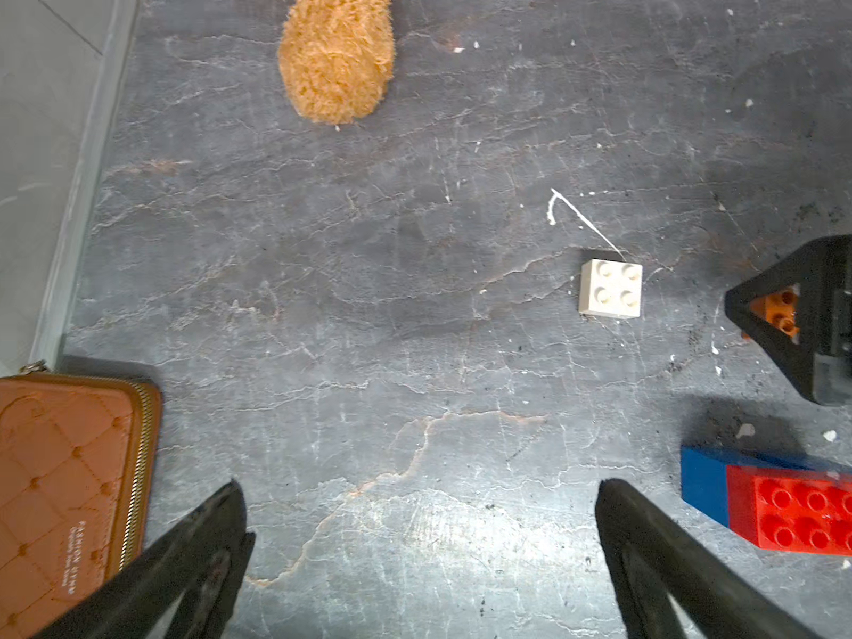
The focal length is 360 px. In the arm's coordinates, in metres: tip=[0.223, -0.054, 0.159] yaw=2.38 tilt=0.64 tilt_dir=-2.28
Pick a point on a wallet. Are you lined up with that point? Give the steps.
Wallet: pixel (52, 486)
Spot straight below the gripper: (435, 424)
Gap right in the picture ≈ -0.235 m
Gap up in the picture ≈ -0.032 m
Picture right, in the arm's axes = (cos(yaw), sin(yaw)) = (cos(2.38), sin(2.38)) = (-0.724, 0.690)
Picture up, in the arm's axes = (-sin(yaw), cos(yaw)) = (-0.690, -0.724)
Move = gap right · picture right + gap up · picture up = -0.235 · (-0.724, 0.690) + (-0.032) · (-0.690, -0.724) = (0.192, -0.139) m
Goal = tip + move = (0.223, -0.054) + (0.192, -0.139) = (0.415, -0.193) m
Length of the move = √(0.192² + (-0.139)²) = 0.237 m
Lined up (within 0.02 m)? 0.237 ≥ 0.02, so no
